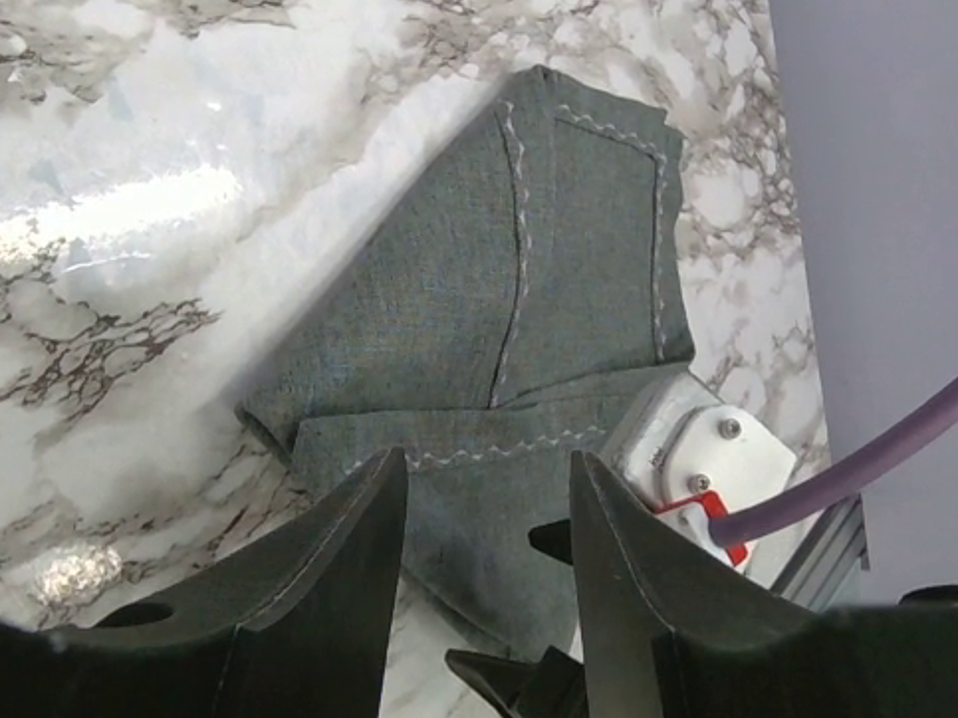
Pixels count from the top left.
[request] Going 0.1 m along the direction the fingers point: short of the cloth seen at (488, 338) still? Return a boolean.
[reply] True
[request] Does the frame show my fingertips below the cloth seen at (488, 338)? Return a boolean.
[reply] True
